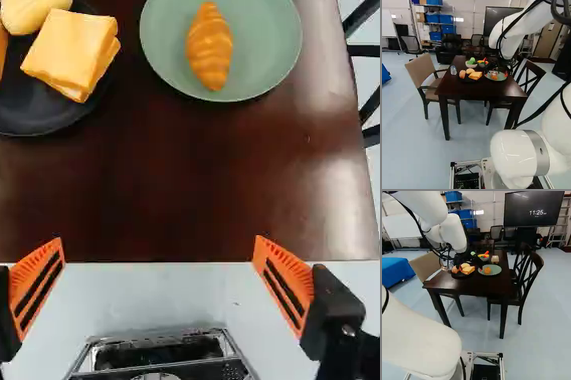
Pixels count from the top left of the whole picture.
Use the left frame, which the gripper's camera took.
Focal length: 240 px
Prompt: From this photo, how wide is the croissant located at [208, 46]?
Response: 2.7 inches

Prompt: Need to know how long the croissant located at [208, 46] is before moving on.
Response: 5.2 inches

